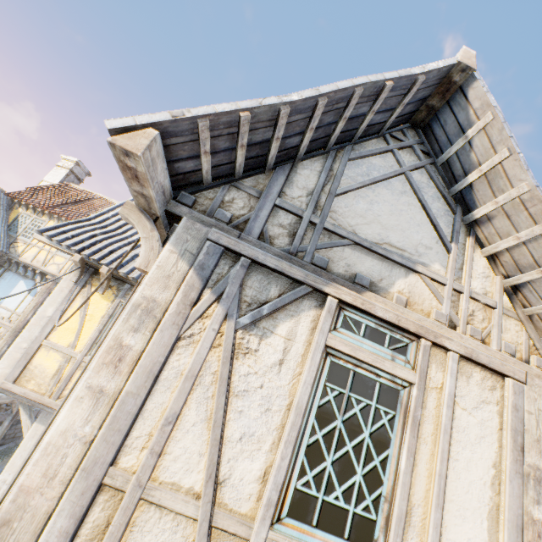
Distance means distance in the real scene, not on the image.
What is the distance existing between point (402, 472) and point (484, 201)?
3.01m

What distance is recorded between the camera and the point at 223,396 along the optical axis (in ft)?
6.86

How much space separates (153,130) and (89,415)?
2.06m

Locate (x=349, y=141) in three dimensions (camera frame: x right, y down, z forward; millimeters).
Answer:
(983, -1621, 3402)

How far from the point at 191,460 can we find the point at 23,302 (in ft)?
55.6

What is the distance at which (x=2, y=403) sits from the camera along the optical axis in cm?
1318

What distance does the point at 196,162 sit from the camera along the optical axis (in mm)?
2434

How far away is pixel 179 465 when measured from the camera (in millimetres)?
1920

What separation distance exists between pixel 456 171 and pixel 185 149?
3.28m

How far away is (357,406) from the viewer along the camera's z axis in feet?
7.57

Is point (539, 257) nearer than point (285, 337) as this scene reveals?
No

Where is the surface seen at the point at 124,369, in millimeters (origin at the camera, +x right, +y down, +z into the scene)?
(-1100, 743, 2041)

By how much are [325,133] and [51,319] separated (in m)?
6.74

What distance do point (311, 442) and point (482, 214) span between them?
3.13m

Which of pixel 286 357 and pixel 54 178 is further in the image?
pixel 54 178

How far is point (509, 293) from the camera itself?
3148mm

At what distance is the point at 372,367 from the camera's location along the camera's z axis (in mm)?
2443

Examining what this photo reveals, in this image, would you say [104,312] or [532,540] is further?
[104,312]

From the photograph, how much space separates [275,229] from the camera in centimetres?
283

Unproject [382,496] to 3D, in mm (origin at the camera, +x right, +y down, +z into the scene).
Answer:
(872, 1768, 2123)

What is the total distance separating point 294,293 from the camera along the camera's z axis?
2.49 m

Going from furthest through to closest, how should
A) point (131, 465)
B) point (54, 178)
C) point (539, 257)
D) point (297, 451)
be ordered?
1. point (54, 178)
2. point (539, 257)
3. point (297, 451)
4. point (131, 465)

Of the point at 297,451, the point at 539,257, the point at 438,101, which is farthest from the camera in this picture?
the point at 438,101
